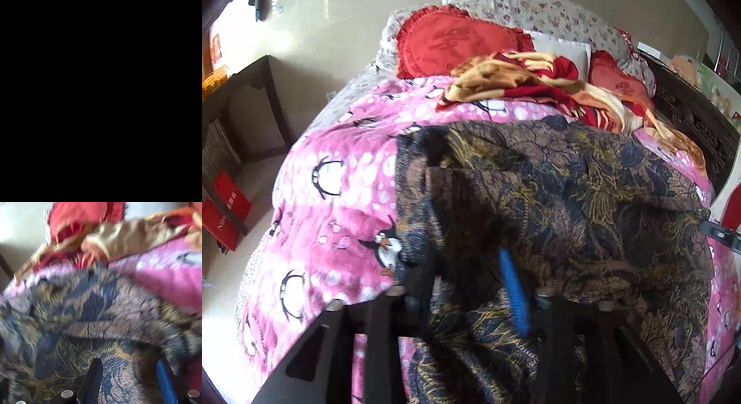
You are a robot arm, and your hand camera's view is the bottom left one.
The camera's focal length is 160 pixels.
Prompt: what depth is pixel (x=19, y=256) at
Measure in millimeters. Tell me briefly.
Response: The estimated depth of pixel (x=19, y=256) from the camera is 1529 mm.

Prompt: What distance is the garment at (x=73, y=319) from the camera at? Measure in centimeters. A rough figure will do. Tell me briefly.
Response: In camera coordinates, the garment at (x=73, y=319) has a depth of 24 cm.

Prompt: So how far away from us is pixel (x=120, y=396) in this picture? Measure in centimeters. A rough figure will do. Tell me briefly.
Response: The distance between the lens and pixel (x=120, y=396) is 14 cm.

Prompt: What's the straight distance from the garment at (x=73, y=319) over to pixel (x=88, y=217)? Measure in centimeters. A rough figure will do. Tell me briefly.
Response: A straight line from the garment at (x=73, y=319) to pixel (x=88, y=217) would be 56 cm long.

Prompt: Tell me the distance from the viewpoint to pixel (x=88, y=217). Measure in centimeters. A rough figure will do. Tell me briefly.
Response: Relative to the camera, pixel (x=88, y=217) sits at a depth of 63 cm.

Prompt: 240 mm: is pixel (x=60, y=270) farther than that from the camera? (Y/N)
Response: Y

